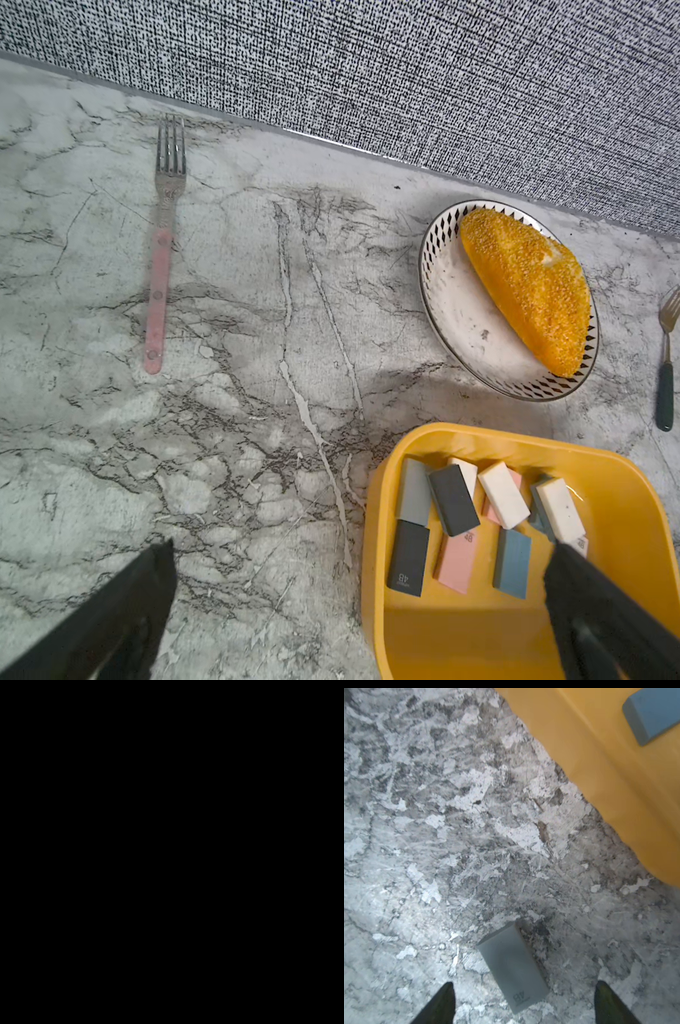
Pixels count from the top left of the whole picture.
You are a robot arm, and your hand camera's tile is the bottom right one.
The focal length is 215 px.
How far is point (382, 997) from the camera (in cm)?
13.2
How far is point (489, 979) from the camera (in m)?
0.135
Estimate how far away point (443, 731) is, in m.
0.130
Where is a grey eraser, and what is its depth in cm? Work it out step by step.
Position in the image: (513, 967)
Opposite edges: (495, 931), (535, 1003)
Size in pixels = sqrt((535 - 495)**2 + (1003 - 931)**2) = 82 px
Real size ~ 4.6 cm
Depth = focal length * real size / size in pixels = 215 * 4.6 / 82 = 12.1 cm
